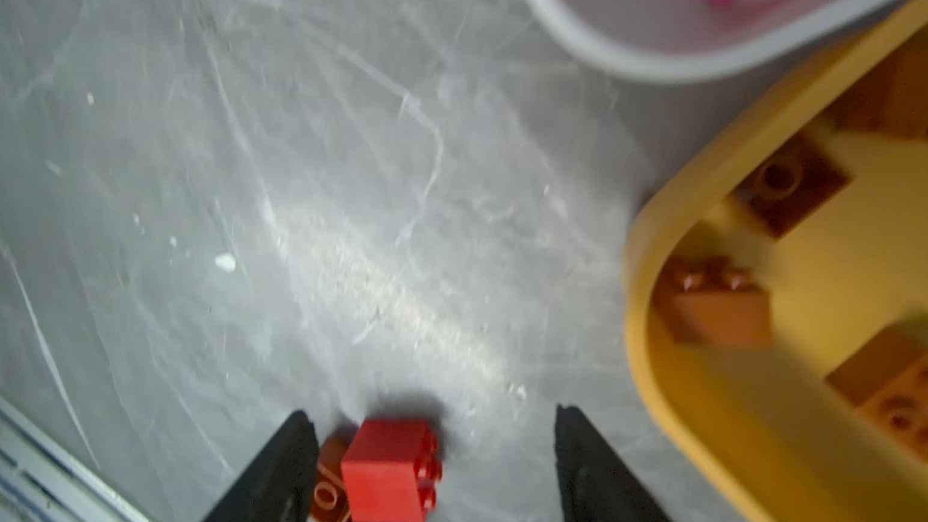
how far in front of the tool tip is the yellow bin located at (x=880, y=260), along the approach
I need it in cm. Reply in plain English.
For the fingertips to be even with the yellow bin located at (x=880, y=260), the arm must advance 7.6 cm.

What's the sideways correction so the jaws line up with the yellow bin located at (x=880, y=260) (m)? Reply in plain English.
The left/right displacement of the yellow bin located at (x=880, y=260) relative to the tool tip is 0.180 m to the right.

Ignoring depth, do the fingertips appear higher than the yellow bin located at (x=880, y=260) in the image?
No.

